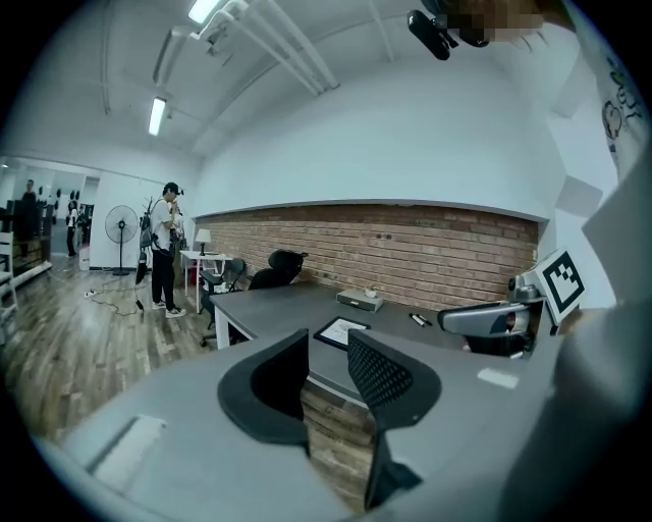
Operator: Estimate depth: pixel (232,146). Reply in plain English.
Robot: It's about 205.5 cm away.
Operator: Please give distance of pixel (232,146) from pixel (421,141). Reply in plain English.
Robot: The distance is about 286.1 cm.
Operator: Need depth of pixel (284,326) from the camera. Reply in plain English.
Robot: Close to 52.0 cm.
